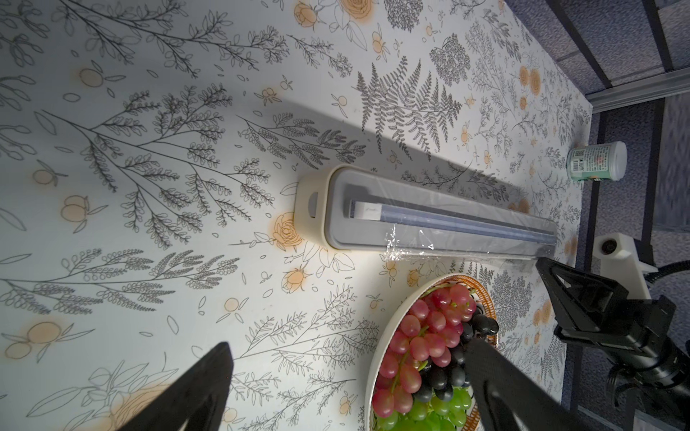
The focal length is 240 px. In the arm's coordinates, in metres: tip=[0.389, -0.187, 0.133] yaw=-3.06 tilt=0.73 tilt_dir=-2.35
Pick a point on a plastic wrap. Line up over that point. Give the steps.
Plastic wrap: pixel (410, 245)
Spot straight below the gripper: (268, 281)
Error right in the image ~ 0.084 m
Error up in the image ~ 0.026 m
Image right, in the arm's axes = (cos(yaw), sin(yaw)) = (cos(-3.06), sin(-3.06)) = (-0.997, -0.082)
Image up, in the arm's axes = (-sin(yaw), cos(yaw)) = (0.082, -0.997)
Move = error right * image right + error up * image up = 0.084 * (-0.997, -0.082) + 0.026 * (0.082, -0.997) = (-0.082, -0.033) m
Goal = tip + move = (0.389, -0.187) + (-0.082, -0.033) = (0.307, -0.220) m
Length of the move = sqrt((-0.082)**2 + (-0.033)**2) = 0.088 m
Lined up already (within 0.02 m)? 0.088 >= 0.02, so no
